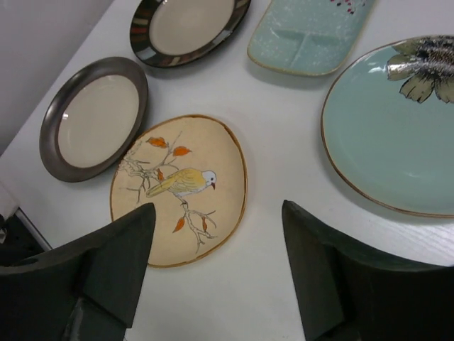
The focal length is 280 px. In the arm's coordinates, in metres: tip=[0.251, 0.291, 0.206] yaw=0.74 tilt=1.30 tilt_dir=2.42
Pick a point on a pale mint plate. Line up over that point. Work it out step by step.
Pale mint plate: at (388, 114)
Going straight down, the gripper lands at: (282, 250)
Error right in the picture ≈ 0.129 m
Error up in the picture ≈ 0.135 m
Picture right, in the arm's axes = (cos(yaw), sin(yaw)) = (cos(0.74), sin(0.74)) = (0.738, 0.674)
Picture up, in the arm's axes = (-sin(yaw), cos(yaw)) = (-0.674, 0.738)
Move = error right × picture right + error up × picture up = 0.129 × (0.738, 0.674) + 0.135 × (-0.674, 0.738) = (0.004, 0.187) m
Goal = tip + move = (0.251, 0.291) + (0.004, 0.187) = (0.255, 0.478) m
Length of the move = √(0.004² + 0.187²) = 0.187 m
Lined up to begin with (within 0.02 m)? 0.187 ≥ 0.02, so no
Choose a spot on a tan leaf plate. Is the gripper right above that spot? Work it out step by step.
Tan leaf plate: at (185, 166)
Going straight down, the gripper lands at: (282, 250)
Error right in the picture ≈ -0.117 m
Error up in the picture ≈ 0.114 m
Picture right, in the arm's axes = (cos(yaw), sin(yaw)) = (cos(0.74), sin(0.74)) = (0.738, 0.674)
Picture up, in the arm's axes = (-sin(yaw), cos(yaw)) = (-0.674, 0.738)
Move = error right × picture right + error up × picture up = -0.117 × (0.738, 0.674) + 0.114 × (-0.674, 0.738) = (-0.163, 0.005) m
Goal = tip + move = (0.251, 0.291) + (-0.163, 0.005) = (0.088, 0.296) m
Length of the move = √((-0.163)² + 0.005²) = 0.163 m
Lined up (within 0.02 m)? 0.163 ≥ 0.02, so no
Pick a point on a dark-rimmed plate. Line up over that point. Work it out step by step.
Dark-rimmed plate: at (142, 46)
Going straight down, the gripper lands at: (282, 250)
Error right in the picture ≈ -0.197 m
Error up in the picture ≈ 0.334 m
Picture right, in the arm's axes = (cos(yaw), sin(yaw)) = (cos(0.74), sin(0.74)) = (0.738, 0.674)
Picture up, in the arm's axes = (-sin(yaw), cos(yaw)) = (-0.674, 0.738)
Move = error right × picture right + error up × picture up = -0.197 × (0.738, 0.674) + 0.334 × (-0.674, 0.738) = (-0.371, 0.114) m
Goal = tip + move = (0.251, 0.291) + (-0.371, 0.114) = (-0.120, 0.405) m
Length of the move = √((-0.371)² + 0.114²) = 0.388 m
Lined up to begin with (within 0.02 m)? 0.388 ≥ 0.02, so no
